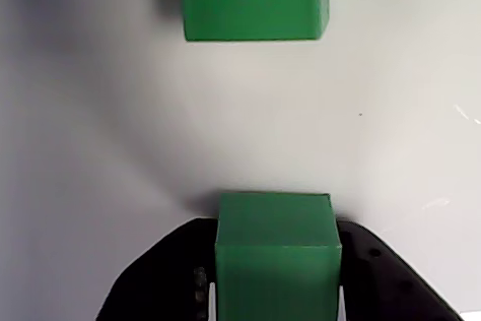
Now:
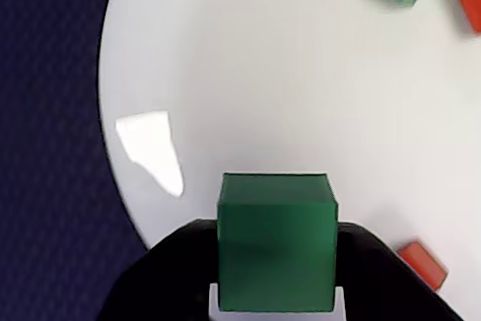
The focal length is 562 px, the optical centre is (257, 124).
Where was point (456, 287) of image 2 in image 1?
out of view
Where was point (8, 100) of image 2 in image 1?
out of view
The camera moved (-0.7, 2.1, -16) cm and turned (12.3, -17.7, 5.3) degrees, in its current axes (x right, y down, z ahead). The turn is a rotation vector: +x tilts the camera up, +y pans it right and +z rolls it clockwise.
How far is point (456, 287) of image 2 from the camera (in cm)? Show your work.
Match in image 1: out of view, so can't triangulate
Depth ≈ 20.8 cm
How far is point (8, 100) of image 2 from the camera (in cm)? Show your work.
Match in image 1: out of view, so can't triangulate
Depth ≈ 25.6 cm
